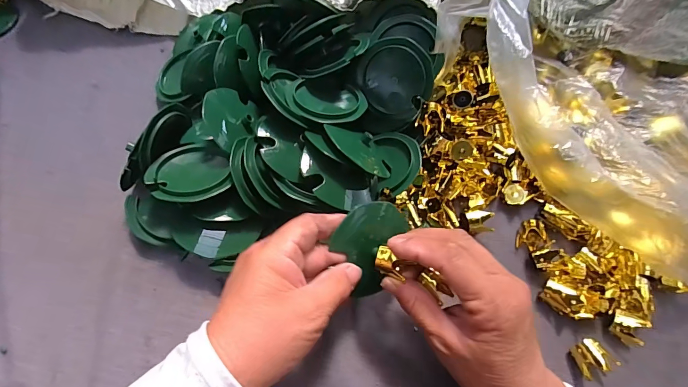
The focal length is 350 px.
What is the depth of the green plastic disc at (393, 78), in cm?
34.5
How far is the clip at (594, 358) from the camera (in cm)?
29.4
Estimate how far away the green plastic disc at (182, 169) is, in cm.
30.2
